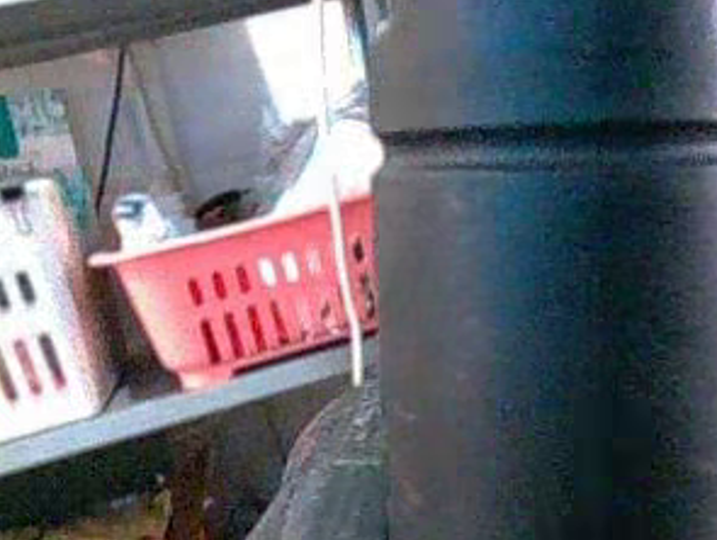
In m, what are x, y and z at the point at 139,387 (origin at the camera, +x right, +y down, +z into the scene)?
(-0.195, 0.108, 0.900)

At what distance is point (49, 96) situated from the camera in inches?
43.56

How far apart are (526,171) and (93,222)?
3.488 feet

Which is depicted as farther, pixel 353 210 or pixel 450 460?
pixel 353 210

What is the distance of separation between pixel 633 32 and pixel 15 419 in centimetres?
85.7

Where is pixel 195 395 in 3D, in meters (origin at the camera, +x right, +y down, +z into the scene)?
(-0.139, 0.110, 0.859)

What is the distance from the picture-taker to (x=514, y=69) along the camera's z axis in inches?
2.26

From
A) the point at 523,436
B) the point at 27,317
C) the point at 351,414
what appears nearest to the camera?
the point at 523,436

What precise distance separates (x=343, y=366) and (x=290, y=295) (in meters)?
0.079

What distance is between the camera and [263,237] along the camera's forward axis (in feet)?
2.750

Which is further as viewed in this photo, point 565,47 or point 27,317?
point 27,317

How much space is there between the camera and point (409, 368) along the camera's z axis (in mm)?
60

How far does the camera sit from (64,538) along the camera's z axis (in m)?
0.994

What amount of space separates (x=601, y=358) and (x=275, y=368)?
2.681ft

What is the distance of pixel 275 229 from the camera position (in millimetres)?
838

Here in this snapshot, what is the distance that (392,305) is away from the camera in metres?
0.061

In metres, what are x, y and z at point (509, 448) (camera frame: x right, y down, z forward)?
(0.009, 0.010, 0.056)

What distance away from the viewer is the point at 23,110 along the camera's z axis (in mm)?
1100

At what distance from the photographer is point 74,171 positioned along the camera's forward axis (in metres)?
1.109

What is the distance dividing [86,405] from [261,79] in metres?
0.546

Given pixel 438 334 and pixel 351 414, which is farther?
pixel 351 414

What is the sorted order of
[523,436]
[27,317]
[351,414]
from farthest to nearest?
[27,317], [351,414], [523,436]
